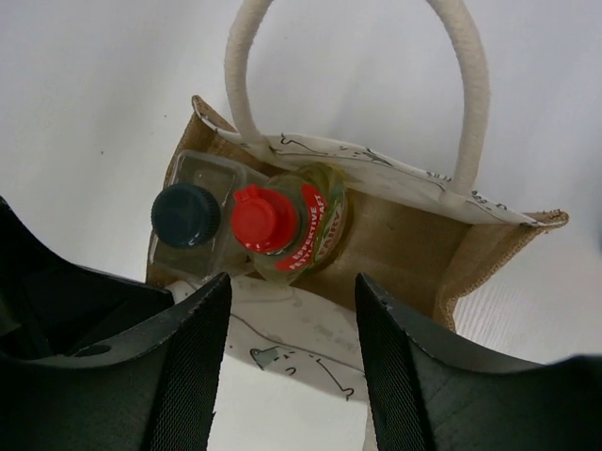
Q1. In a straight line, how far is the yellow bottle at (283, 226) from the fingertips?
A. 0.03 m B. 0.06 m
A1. A

